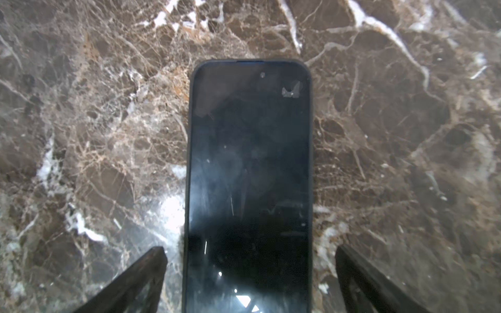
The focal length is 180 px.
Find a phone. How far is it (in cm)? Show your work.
Position in the image: (249, 162)
Opposite edges: (186, 185), (311, 187)
Span in pixels = √((311 − 186)² + (187 − 185)²) = 125 px
Physical span ≈ 7.5 cm
Distance = focal length × physical span / span in pixels = 180 × 7.5 / 125 = 10.8 cm
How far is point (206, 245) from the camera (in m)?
0.103
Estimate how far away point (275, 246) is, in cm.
10.2
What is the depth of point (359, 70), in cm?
11.6
